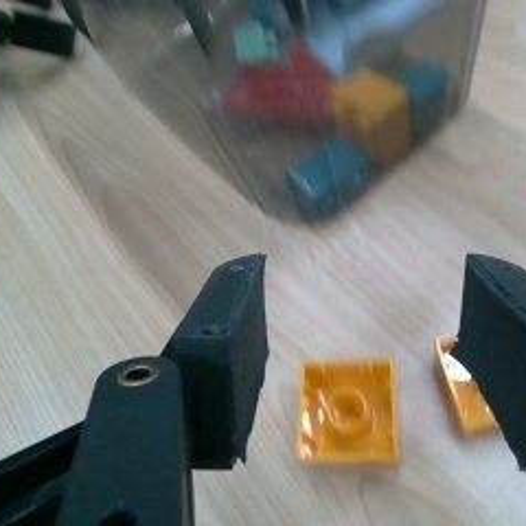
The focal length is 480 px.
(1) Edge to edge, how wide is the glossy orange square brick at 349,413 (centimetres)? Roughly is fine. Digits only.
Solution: 3
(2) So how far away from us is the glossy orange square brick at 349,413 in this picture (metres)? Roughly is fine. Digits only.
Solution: 0.16
